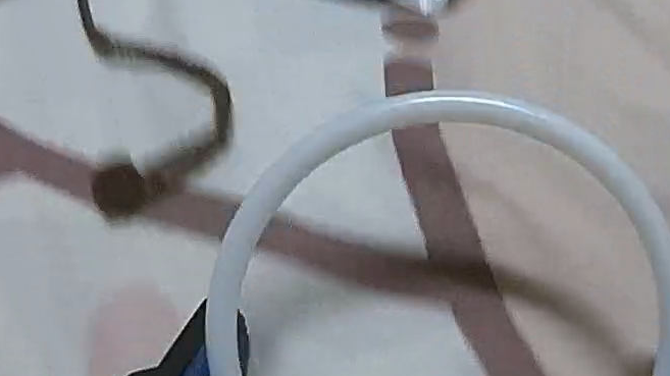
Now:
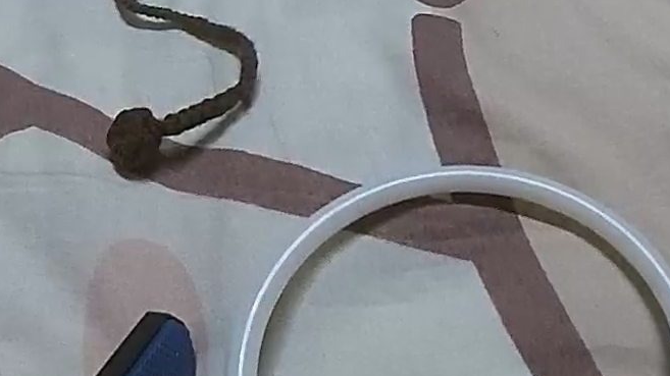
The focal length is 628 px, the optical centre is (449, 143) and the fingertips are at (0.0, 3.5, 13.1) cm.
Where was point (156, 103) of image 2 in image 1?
[134, 143]
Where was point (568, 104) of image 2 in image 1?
[535, 156]
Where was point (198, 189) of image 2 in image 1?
[185, 236]
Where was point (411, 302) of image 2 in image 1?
[392, 344]
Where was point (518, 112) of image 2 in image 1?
[488, 167]
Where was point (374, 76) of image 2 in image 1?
[348, 120]
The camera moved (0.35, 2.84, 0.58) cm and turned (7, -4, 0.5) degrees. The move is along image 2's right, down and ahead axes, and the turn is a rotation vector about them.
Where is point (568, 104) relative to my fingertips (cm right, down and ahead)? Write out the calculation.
Match in image 1: (535, 156)
Lens distortion: small
With the camera's turn undone = (535, 156) rotated by (-7, 4, -0.5) degrees = (582, 233)
Disparity in y = 233 − 104 = 129 px
Pixels from centre = 233 − 143 = 90 px
Depth = (focal length × move down − pixels from centre × move ahead) ÷ disparity = (628 × 2.84 − 90 × 0.58) ÷ 129 = (1783.52 − 52.2) ÷ 129 = 1731.32 ÷ 129 = 13.4 cm
Right of the camera = (x − centre x) × depth ÷ focal length = (568 − 449) × 13.4 ÷ 628 = 2.5 cm
Down from the camera = (y − centre y) × depth ÷ focal length = (104 − 143) × 13.4 ÷ 628 = -0.8 cm
Offset = (right, down, depth) − fingertips = (2.5, -0.8, 13.4) − (0.0, 3.5, 13.1) = (2.5, -4.3, 0.3) cm
Between the fingers? no
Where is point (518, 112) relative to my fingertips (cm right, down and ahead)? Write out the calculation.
Match in image 1: (488, 167)
Lens distortion: small
With the camera's turn undone = (488, 167) rotated by (-7, 4, -0.5) degrees = (534, 245)
Disparity in y = 245 − 112 = 133 px
Pixels from centre = 245 − 143 = 102 px
Depth = (focal length × move down − pixels from centre × move ahead) ÷ disparity = (628 × 2.84 − 102 × 0.58) ÷ 133 = (1783.52 − 59.16) ÷ 133 = 1724.36 ÷ 133 = 13.0 cm
Right of the camera = (x − centre x) × depth ÷ focal length = (518 − 449) × 13.0 ÷ 628 = 1.4 cm
Down from the camera = (y − centre y) × depth ÷ focal length = (112 − 143) × 13.0 ÷ 628 = -0.6 cm
Offset = (right, down, depth) − fingertips = (1.4, -0.6, 13.0) − (0.0, 3.5, 13.1) = (1.4, -4.1, -0.1) cm
Between the fingers? no
